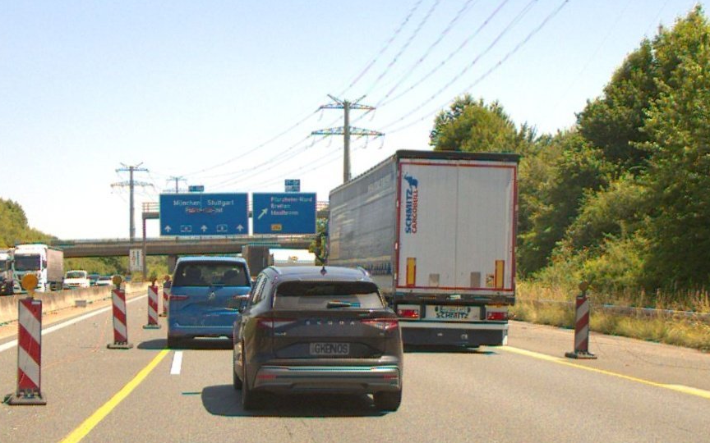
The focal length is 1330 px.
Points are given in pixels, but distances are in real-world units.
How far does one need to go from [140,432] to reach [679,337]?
22.9 meters

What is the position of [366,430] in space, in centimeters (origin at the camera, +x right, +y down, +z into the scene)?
(11, 198, 1317)

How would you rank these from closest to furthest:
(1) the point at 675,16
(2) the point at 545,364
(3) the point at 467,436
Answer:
(3) the point at 467,436 < (2) the point at 545,364 < (1) the point at 675,16

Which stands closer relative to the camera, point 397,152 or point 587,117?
point 397,152

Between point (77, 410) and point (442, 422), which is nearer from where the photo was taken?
point (442, 422)

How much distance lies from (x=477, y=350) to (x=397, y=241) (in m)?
2.99

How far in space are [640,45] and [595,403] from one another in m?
51.1

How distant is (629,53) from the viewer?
214ft

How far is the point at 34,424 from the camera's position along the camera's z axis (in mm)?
13270

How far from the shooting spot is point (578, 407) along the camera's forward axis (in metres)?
16.1

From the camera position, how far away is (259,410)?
1479 cm

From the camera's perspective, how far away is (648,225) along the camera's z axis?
45394 millimetres

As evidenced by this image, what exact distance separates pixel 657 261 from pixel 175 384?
29.1m

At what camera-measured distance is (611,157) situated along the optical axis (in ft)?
205

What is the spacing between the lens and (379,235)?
99.9 ft

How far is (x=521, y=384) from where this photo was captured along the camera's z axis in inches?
766

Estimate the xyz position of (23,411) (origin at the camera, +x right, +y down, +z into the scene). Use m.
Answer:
(-3.73, 2.04, 14.67)

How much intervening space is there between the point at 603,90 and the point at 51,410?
54282 millimetres

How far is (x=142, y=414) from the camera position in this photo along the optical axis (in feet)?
47.7

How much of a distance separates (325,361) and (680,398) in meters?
5.83

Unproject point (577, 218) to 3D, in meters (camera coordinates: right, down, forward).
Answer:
(9.91, -0.10, 59.99)

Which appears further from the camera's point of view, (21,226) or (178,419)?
(21,226)

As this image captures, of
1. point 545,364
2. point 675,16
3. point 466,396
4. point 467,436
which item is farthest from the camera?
point 675,16
